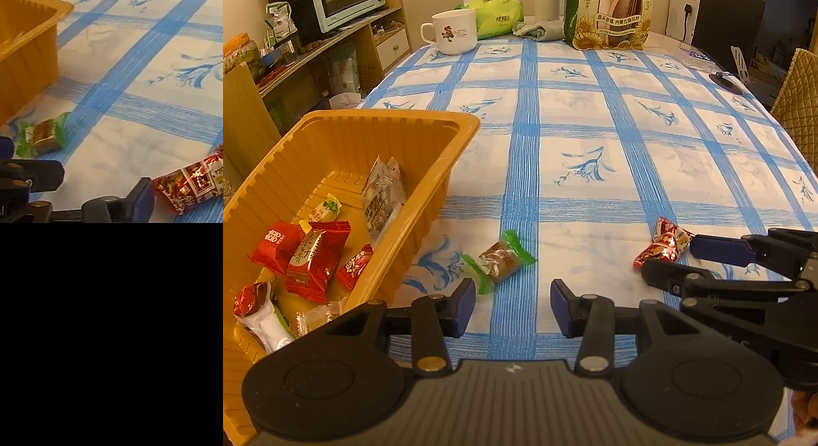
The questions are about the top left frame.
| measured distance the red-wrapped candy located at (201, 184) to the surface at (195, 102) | 7.8 centimetres |
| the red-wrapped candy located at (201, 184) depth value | 15.8 centimetres |
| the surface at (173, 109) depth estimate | 22.2 centimetres |
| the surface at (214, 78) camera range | 23.1 centimetres |
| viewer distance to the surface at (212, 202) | 16.1 centimetres |
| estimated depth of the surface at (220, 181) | 15.5 centimetres |
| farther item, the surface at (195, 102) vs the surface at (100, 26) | the surface at (100, 26) |
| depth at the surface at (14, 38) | 38.5 centimetres |
